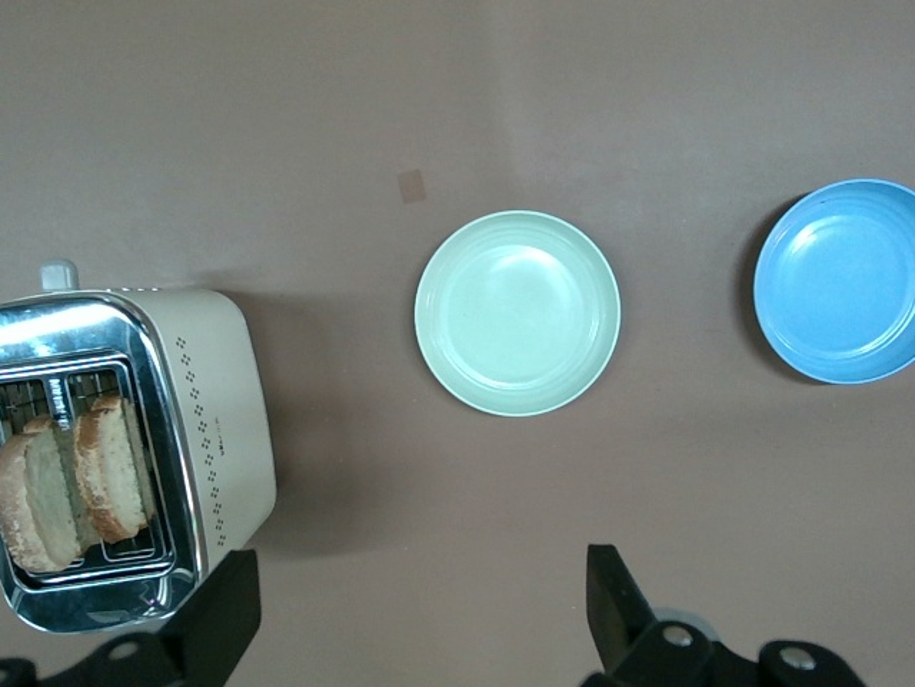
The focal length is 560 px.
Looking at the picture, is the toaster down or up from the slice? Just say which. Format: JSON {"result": "up"}
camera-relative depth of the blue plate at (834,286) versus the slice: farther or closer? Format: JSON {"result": "farther"}
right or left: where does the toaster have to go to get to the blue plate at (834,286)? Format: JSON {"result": "right"}
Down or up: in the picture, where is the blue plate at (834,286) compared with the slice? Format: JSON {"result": "up"}
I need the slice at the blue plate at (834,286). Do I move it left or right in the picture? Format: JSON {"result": "right"}
